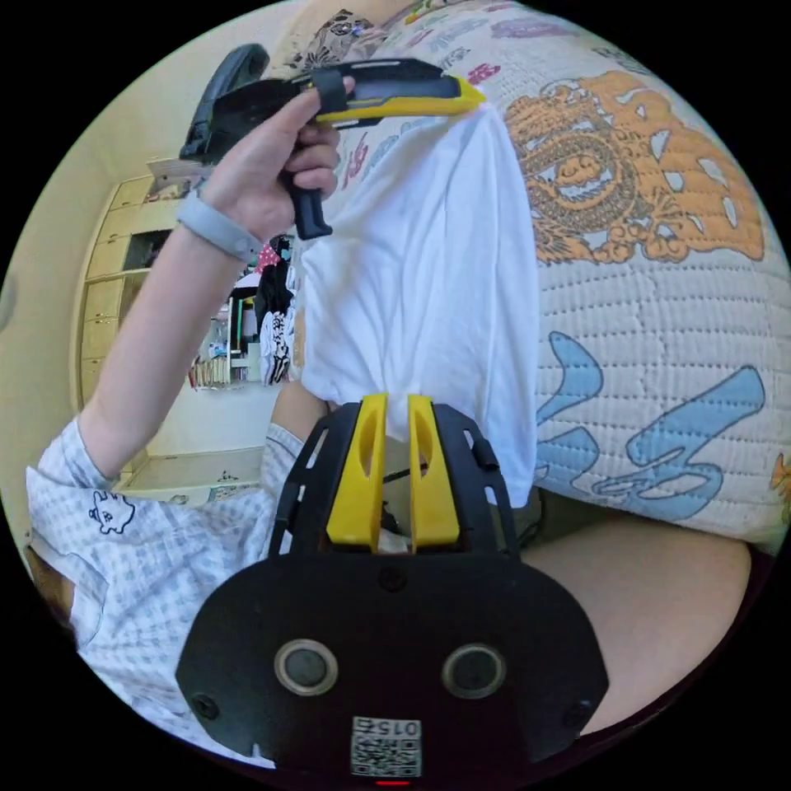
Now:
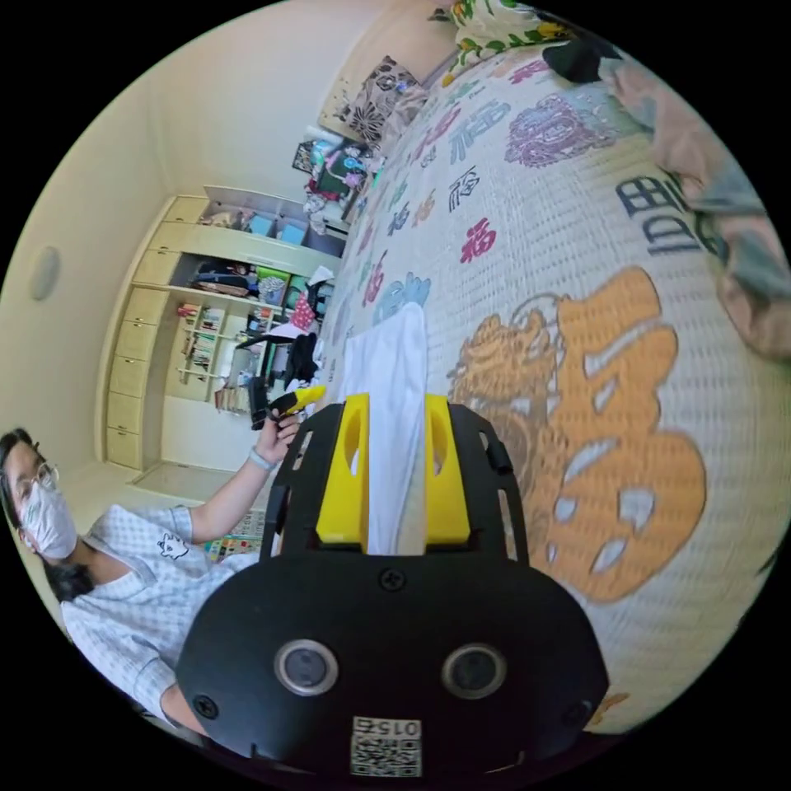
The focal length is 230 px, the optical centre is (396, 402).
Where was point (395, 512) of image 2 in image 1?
[449, 322]
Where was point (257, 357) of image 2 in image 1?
[225, 323]
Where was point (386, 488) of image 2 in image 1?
[422, 307]
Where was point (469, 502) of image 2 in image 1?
on the gripper
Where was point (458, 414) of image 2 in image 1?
on the gripper
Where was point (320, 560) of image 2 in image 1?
on the gripper
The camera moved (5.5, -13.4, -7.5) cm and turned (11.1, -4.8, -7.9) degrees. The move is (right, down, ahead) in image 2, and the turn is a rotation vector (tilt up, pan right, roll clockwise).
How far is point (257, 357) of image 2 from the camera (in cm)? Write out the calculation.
In image 1: (225, 323)
Lens distortion: too large to triangulate
Depth ≈ 240.1 cm
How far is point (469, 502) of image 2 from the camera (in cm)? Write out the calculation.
In image 1: it moves with the camera, so can't triangulate
Depth ≈ 6.7 cm
